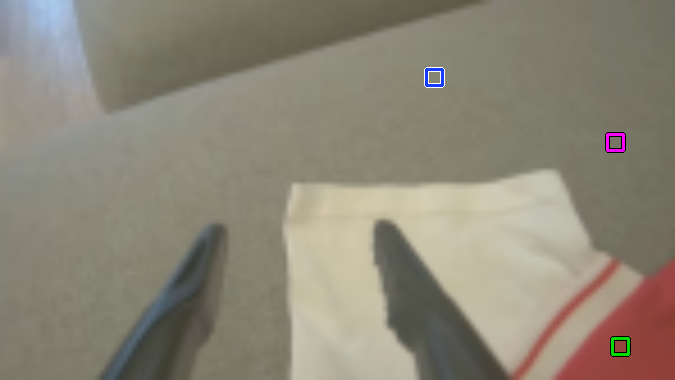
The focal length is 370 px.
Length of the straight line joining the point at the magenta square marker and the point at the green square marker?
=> 11.8 centimetres
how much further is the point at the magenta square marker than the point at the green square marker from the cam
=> 6.5 centimetres
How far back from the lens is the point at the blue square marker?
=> 25.6 centimetres
